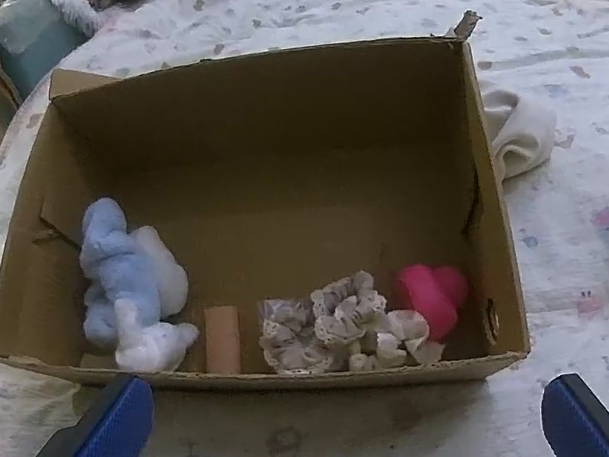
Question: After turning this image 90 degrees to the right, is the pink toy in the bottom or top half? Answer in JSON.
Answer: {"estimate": "bottom"}

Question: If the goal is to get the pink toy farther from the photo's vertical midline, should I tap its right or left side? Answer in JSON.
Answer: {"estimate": "left"}

